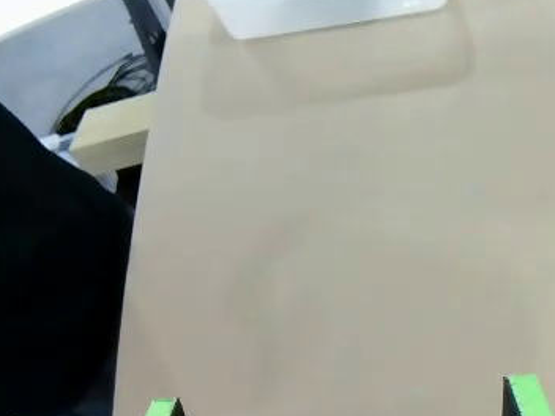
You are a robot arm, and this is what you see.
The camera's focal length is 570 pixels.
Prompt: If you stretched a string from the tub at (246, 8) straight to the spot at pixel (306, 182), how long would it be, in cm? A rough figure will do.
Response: 25 centimetres

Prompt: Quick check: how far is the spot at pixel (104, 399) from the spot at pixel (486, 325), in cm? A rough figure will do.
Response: 54 centimetres

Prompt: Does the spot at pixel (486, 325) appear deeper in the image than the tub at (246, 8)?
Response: nope

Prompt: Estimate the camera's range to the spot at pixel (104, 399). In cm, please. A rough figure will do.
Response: 75 centimetres

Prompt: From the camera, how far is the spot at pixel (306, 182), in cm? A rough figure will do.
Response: 61 centimetres

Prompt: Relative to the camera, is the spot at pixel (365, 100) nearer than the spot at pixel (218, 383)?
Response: nope

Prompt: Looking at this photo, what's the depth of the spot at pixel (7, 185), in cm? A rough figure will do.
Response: 58 centimetres

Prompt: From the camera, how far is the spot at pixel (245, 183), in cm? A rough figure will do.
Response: 63 centimetres

